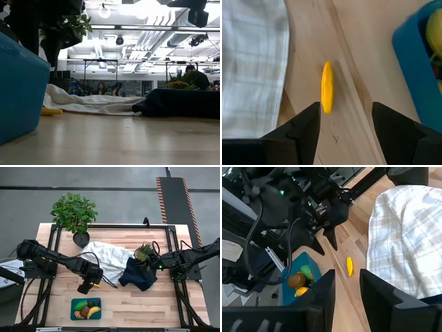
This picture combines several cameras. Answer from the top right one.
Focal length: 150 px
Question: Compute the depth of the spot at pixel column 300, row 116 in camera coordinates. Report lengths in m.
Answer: 0.080 m.

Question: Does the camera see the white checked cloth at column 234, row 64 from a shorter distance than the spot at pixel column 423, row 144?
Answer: No.

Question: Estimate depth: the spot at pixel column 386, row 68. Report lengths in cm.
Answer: 20.2 cm.

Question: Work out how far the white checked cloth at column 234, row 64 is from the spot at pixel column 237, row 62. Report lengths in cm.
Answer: 0.5 cm.

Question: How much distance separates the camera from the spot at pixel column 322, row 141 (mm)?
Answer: 206 mm.

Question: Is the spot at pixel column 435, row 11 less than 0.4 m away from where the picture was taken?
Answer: Yes.

